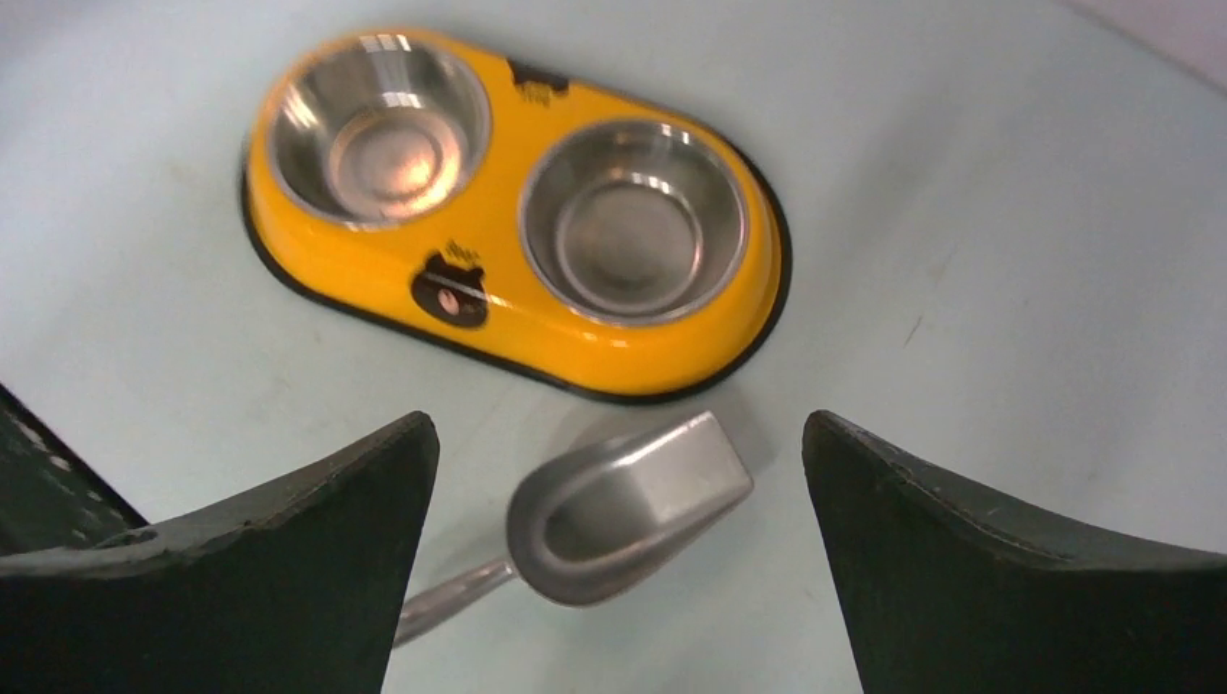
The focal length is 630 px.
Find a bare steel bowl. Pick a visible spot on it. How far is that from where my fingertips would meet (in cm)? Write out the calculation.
Where the fingertips would meet: at (615, 423), depth ≈ 14.9 cm
Bare steel bowl: at (381, 123), depth ≈ 43.2 cm
Ahead = object depth − fingertip depth = 43.2 − 14.9 = 28.3 cm
Right of the fingertips ≈ -16.5 cm
Down from the fingertips ≈ -17.4 cm
Distance = √(ahead² + right² + down²) = √(28.3² + (-16.5)² + (-17.4)²) = 37.1 cm
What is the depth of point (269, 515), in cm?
8.6
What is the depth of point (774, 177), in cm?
43.8
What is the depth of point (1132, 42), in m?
0.485
